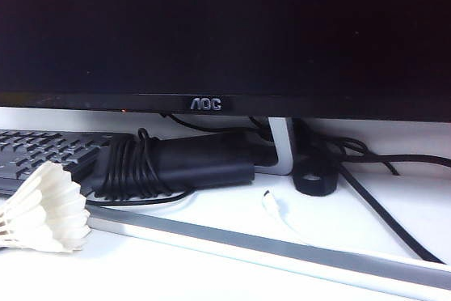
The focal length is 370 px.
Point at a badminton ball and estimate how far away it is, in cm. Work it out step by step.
Position in the image: (44, 218)
Endpoints: (13, 195), (63, 252)
Span in pixels = sqrt((63 - 13)^2 + (252 - 195)^2) = 76 px
Real span ≈ 5.4 cm
Distance from the camera = focal length * real span / span in pixels = 370 * 5.4 / 76 = 26.3 cm
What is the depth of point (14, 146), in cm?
41.3
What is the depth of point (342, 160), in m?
0.330
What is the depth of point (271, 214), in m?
0.293
